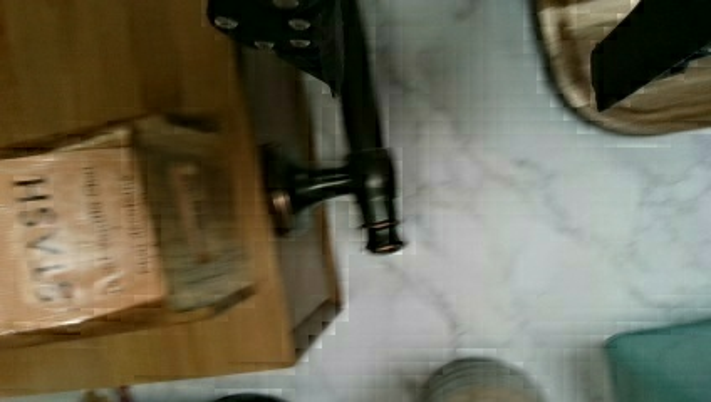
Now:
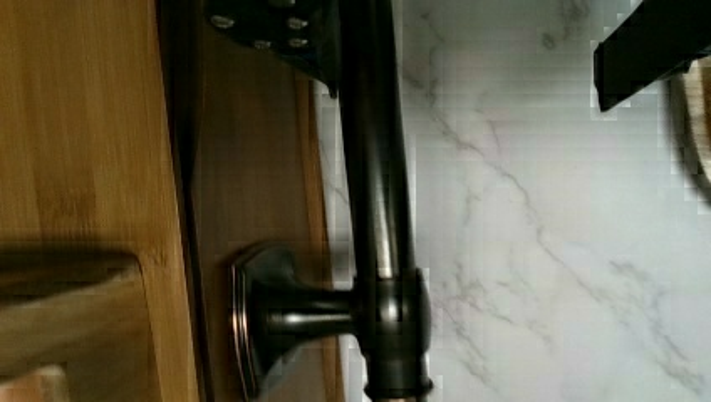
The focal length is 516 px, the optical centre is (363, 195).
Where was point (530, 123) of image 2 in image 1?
[453, 68]
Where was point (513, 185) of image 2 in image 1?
[446, 112]
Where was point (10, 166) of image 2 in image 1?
[123, 82]
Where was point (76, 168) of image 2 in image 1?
[172, 79]
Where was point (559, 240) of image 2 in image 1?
[479, 148]
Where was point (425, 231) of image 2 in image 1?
hidden
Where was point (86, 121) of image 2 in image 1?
[178, 48]
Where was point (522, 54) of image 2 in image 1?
[444, 22]
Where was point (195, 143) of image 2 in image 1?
[244, 63]
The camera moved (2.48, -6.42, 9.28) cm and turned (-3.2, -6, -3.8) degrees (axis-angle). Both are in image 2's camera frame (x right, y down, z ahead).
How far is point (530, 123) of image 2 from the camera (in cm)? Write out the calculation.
Same point in image 1: (453, 68)
Lens distortion: small
With the camera's turn undone = (453, 68) rotated by (3.2, 6, 3.8) degrees = (521, 42)
Parallax in y = 42 - 123 = -81 px
Pixels from centre = 42 - 195 = -153 px
Depth = (focal length * move down - pixels from centre * move ahead) / parallax = (516 * (-6.42) - (-153) * 9.28) / (-81) = (-3312.72 - (-1419.84)) / (-81) = -1892.88 / (-81) = 23.4 cm
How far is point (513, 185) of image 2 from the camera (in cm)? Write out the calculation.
Same point in image 1: (446, 112)
Lens distortion: small
With the camera's turn undone = (446, 112) rotated by (3.2, 6, 3.8) degrees = (510, 88)
Parallax in y = 88 - 185 = -97 px
Pixels from centre = 88 - 195 = -107 px
Depth = (focal length * move down - pixels from centre * move ahead) / parallax = (516 * (-6.42) - (-107) * 9.28) / (-97) = (-3312.72 - (-992.96)) / (-97) = -2319.76 / (-97) = 23.9 cm
